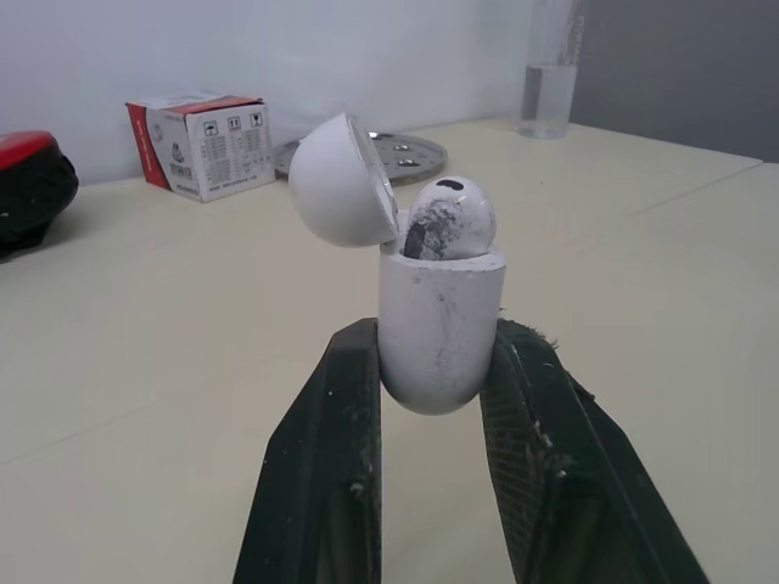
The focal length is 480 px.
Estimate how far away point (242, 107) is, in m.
0.492
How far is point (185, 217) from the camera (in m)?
0.459
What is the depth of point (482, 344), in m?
0.079
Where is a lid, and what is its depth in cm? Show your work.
Location: (338, 183)
Edge pixels: (320, 127), (359, 246)
Span in pixels = sqrt((359 - 320)^2 + (246 - 127)^2) = 125 px
Actual span: about 2.0 cm
Distance = focal length * actual span / span in pixels = 480 * 2.0 / 125 = 7.7 cm
